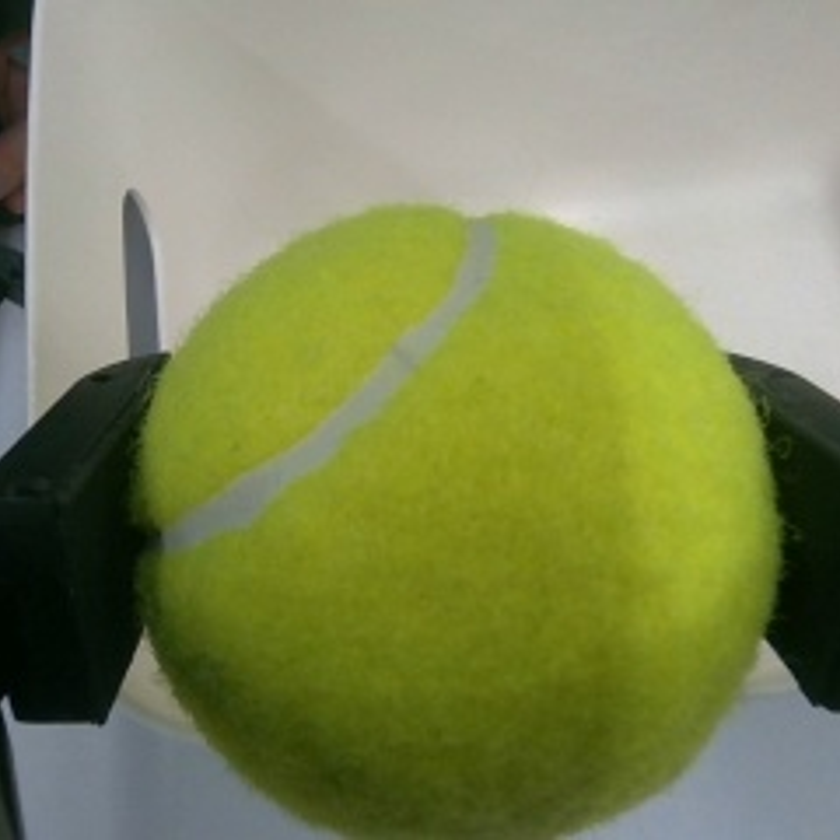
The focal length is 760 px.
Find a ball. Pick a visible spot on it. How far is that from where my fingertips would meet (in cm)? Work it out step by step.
Where the fingertips would meet: pixel (436, 478), depth ≈ 11.2 cm
Ball: pixel (456, 491), depth ≈ 5.3 cm
Ahead = object depth - fingertip depth = 5.3 - 11.2 = -5.9 cm
Right of the fingertips ≈ -0.3 cm
Down from the fingertips ≈ -0.3 cm
Straight-line distance = sqrt(ahead^2 + right^2 + down^2) = sqrt((-5.9)^2 + (-0.3)^2 + (-0.3)^2) = 5.9 cm
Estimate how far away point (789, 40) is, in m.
0.248
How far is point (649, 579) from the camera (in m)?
0.056
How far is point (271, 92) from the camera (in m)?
0.245
